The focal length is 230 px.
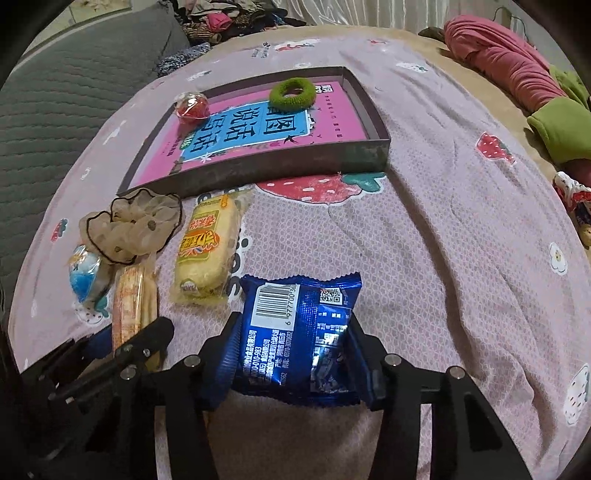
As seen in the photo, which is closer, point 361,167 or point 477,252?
point 477,252

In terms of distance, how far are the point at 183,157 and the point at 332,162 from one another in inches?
7.56

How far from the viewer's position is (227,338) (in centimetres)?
9.0

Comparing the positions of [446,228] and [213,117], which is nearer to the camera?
[446,228]

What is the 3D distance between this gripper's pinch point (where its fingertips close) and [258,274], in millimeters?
43

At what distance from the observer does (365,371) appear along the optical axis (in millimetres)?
70

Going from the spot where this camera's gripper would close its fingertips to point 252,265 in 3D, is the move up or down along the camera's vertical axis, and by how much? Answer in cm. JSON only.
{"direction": "up", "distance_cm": 3.1}

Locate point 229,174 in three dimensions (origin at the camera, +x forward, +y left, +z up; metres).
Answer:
(0.196, 0.060, 0.078)

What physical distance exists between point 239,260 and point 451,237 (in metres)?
0.157

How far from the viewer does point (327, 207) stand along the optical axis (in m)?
0.173

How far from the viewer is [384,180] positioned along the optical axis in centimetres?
18.2

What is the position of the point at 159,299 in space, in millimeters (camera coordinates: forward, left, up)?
(158, 108, -33)

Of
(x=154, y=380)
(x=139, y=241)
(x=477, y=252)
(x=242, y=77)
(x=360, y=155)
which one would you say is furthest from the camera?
(x=242, y=77)

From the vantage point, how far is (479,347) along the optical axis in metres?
0.095

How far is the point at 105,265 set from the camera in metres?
0.162

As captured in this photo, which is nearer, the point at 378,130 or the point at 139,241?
the point at 139,241

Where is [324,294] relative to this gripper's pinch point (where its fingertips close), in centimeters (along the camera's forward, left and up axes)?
(-1.6, -1.4, 1.8)

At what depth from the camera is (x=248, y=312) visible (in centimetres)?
11.0

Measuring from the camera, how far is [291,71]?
0.270 m

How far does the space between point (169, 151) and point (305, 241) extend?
0.255 metres

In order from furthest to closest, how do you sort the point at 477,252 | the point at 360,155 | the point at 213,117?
the point at 213,117
the point at 360,155
the point at 477,252

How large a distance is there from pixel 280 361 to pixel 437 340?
0.307 feet

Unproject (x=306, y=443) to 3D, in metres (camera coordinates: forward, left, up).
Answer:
(0.094, -0.007, -0.102)

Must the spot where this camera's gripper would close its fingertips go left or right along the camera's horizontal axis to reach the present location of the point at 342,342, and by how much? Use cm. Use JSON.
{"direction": "right", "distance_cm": 2.2}

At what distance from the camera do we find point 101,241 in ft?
0.448

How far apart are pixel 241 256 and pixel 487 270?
0.182m

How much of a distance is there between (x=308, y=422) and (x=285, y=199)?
0.540 ft
